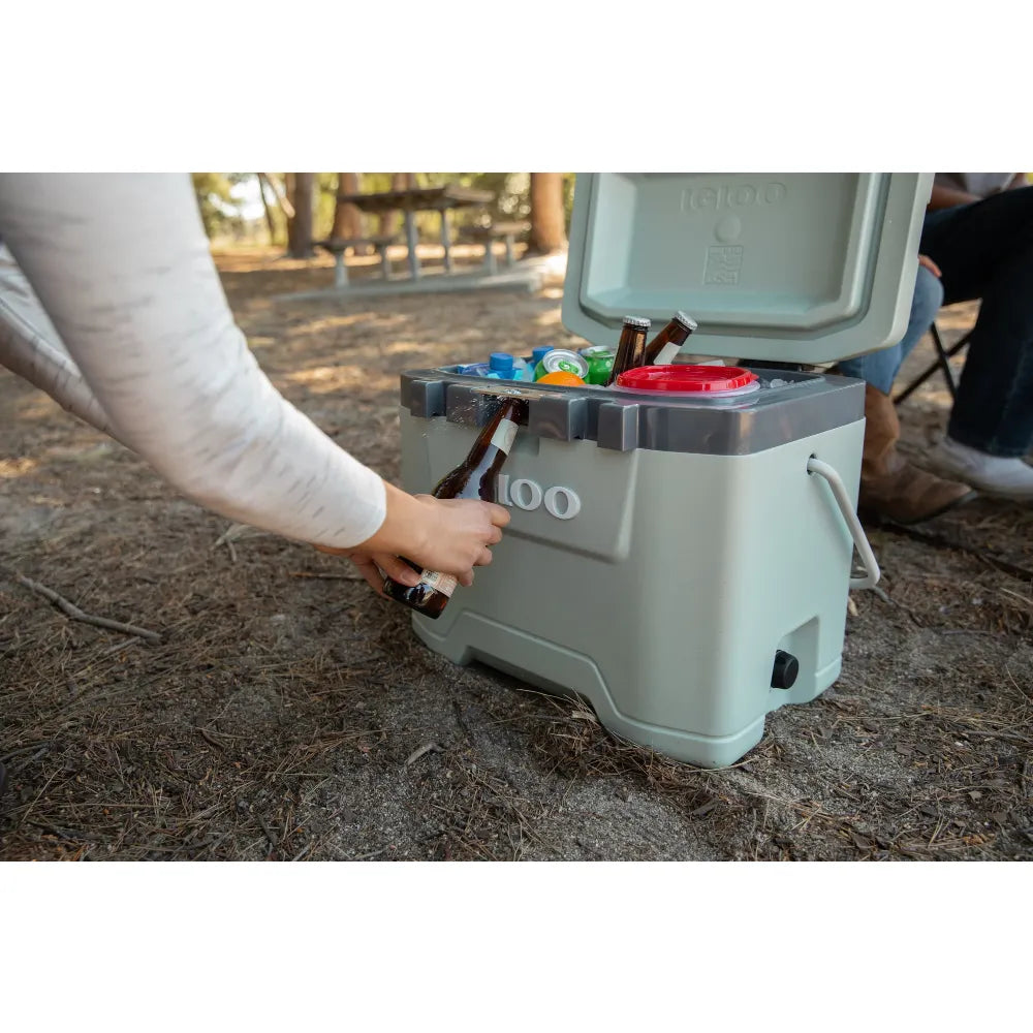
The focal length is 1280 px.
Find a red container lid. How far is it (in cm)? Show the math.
Pixel: (686, 378)
Endpoints: (617, 379), (756, 378)
Size in pixels = √((756 - 617)² + (379 - 378)²) = 139 px
Real size ≈ 13.9 cm
Distance = focal length · real size / size in pixels = 1280 · 13.9 / 139 = 128.0 cm
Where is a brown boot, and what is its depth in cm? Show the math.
Pixel: (897, 473)
Endpoints: (865, 385), (927, 519)
Size in pixels = √((927 - 865)² + (519 - 385)²) = 148 px
Real size ≈ 21.6 cm
Distance = focal length · real size / size in pixels = 1280 · 21.6 / 148 = 186.8 cm
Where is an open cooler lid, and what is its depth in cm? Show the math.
Pixel: (749, 259)
Endpoints: (569, 256), (916, 262)
Size in pixels = √((916 - 569)² + (262 - 256)²) = 347 px
Real size ≈ 41.9 cm
Distance = focal length · real size / size in pixels = 1280 · 41.9 / 347 = 154.6 cm
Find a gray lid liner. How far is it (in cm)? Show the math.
Pixel: (649, 413)
Endpoints: (401, 401), (859, 416)
Size in pixels = √((859 - 401)² + (416 - 401)²) = 458 px
Real size ≈ 43.9 cm
Distance = focal length · real size / size in pixels = 1280 · 43.9 / 458 = 122.7 cm
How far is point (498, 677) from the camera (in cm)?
147.4
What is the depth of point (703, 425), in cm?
117.0
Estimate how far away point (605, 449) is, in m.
1.221
